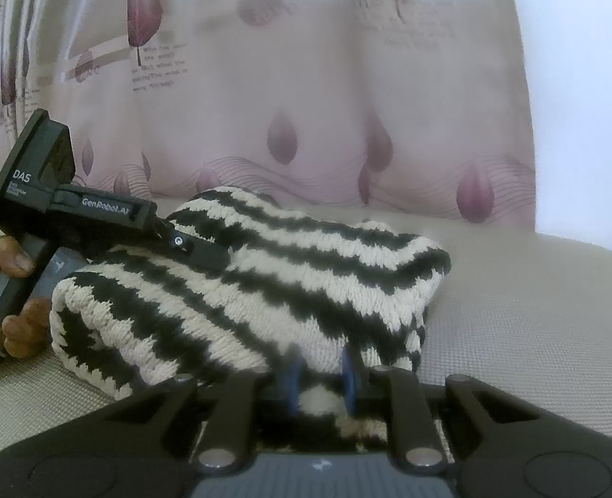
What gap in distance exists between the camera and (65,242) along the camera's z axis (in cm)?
19.2

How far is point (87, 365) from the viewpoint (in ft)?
0.47

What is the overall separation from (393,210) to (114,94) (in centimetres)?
58.9

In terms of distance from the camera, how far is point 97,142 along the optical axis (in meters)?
0.66

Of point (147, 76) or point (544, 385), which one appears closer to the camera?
point (544, 385)

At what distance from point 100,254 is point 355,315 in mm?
153

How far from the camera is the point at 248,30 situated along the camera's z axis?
1.534 ft

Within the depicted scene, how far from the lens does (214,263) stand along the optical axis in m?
0.20

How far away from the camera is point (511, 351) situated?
0.19 m

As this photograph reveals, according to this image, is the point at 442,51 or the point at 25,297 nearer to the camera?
the point at 25,297

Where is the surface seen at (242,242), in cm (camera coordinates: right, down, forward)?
(-4.1, -0.5, 23.1)

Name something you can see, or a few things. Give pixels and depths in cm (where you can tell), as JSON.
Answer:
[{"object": "folded black-and-cream striped knit garment", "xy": [250, 286]}, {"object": "pink leaf-print curtain", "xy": [302, 96], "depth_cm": 48.4}]

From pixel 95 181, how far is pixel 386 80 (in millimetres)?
649

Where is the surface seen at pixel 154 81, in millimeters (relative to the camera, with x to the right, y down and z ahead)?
(-255, -284, 509)

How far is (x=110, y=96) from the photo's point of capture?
60.3cm

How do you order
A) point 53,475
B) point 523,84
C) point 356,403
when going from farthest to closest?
point 523,84 → point 356,403 → point 53,475

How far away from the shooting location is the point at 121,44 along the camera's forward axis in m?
0.55

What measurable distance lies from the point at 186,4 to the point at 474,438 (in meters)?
0.64
